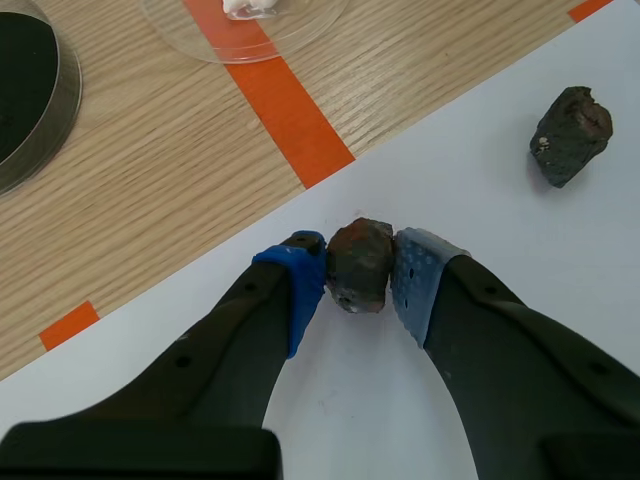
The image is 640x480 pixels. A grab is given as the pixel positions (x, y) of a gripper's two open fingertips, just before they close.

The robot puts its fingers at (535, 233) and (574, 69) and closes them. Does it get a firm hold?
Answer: Yes

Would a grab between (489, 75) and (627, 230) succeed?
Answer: Yes

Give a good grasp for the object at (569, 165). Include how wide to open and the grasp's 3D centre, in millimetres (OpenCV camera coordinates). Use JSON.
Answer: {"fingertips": [[502, 107], [608, 193]], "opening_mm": 42, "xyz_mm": [74, -32, 125]}

